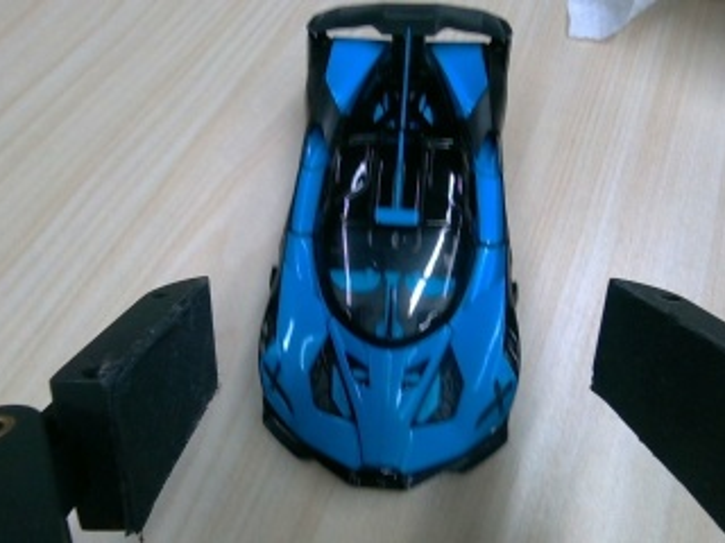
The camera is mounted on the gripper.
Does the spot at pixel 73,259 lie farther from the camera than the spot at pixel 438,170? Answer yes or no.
Yes

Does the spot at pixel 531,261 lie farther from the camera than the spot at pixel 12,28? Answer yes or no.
No

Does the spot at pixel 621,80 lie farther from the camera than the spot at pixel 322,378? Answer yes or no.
Yes

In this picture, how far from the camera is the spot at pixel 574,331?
About 15.0 centimeters

